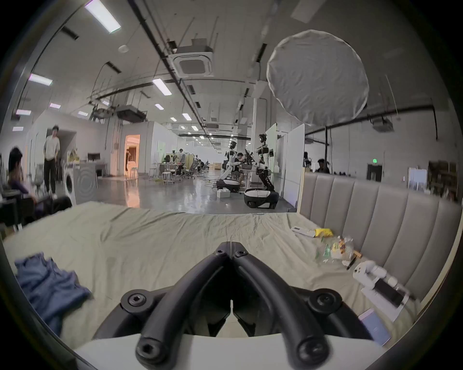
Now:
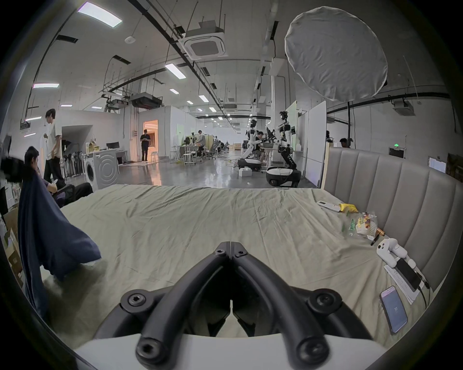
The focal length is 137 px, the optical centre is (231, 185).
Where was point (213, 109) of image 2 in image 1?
[195, 128]
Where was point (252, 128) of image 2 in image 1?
[231, 149]
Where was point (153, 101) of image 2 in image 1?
[138, 115]
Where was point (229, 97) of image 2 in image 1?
[212, 117]
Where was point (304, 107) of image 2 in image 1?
[284, 128]
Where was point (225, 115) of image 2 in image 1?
[207, 135]
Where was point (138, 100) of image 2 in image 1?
[123, 112]
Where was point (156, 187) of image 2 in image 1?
[131, 209]
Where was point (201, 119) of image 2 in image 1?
[183, 137]
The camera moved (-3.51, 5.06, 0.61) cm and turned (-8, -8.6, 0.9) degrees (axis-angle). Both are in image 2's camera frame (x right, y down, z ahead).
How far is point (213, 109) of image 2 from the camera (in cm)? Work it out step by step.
In image 1: (195, 128)
Lens distortion: too large to triangulate
Depth ≈ 685.3 cm
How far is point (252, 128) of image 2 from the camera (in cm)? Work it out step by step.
In image 1: (231, 149)
Lens distortion: small
Without the rotation = (231, 149) rotated by (8, 8.6, -0.9) degrees = (252, 127)
Parallax in y = 127 − 128 = -1 px, too small to triangulate
Depth ≈ 379.2 cm
